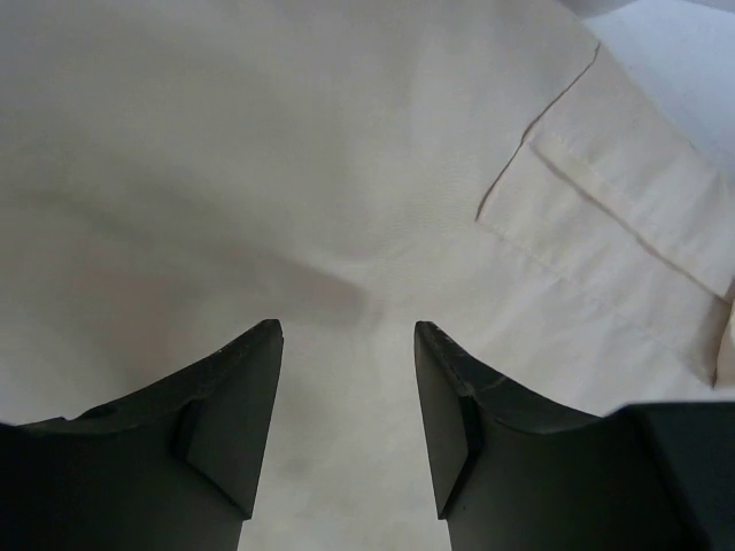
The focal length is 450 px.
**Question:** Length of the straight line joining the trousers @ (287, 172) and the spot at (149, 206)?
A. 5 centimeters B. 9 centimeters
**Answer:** A

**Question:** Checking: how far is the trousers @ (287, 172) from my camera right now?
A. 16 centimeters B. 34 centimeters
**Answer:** A

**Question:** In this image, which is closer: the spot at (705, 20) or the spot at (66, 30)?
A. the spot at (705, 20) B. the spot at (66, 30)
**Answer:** B

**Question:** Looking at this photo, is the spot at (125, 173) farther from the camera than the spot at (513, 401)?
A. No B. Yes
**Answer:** B

